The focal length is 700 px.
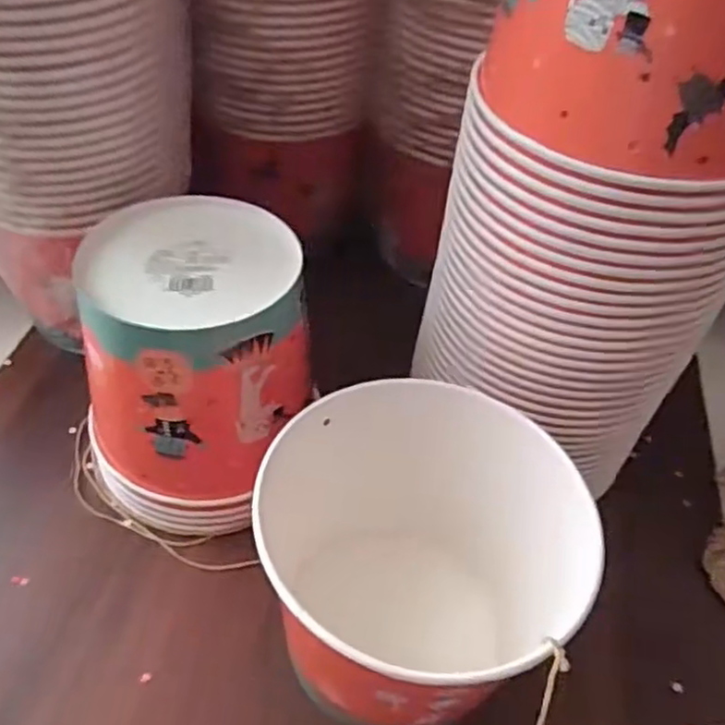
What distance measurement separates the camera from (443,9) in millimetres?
506

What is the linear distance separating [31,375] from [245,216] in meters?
0.240

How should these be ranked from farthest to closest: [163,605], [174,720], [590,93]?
[163,605] → [174,720] → [590,93]

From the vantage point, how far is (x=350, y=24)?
541 mm

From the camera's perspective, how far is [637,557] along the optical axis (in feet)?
1.575

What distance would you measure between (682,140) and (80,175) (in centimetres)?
35.4

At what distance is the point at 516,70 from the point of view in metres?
0.331

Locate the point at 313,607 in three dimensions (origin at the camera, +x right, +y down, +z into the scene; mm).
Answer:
(-30, 148, 410)

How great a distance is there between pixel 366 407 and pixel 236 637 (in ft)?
0.547

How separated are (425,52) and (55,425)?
0.390 meters

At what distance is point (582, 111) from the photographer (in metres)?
0.310

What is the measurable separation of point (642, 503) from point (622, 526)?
2.9 cm

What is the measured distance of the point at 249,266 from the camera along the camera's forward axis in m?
0.427

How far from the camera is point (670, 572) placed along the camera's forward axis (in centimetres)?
47.3

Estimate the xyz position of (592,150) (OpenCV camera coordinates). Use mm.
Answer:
(98, -91, 317)

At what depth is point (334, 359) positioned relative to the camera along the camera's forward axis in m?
0.745

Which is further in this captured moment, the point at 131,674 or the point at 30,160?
the point at 30,160

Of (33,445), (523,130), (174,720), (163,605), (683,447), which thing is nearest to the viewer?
(523,130)

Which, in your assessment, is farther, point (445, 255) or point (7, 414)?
point (7, 414)

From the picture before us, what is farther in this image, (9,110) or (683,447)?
(683,447)

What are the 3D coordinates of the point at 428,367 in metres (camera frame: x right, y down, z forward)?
(0.046, 0.004, 0.503)

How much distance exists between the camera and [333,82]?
573 mm

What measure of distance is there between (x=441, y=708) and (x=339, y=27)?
470 mm
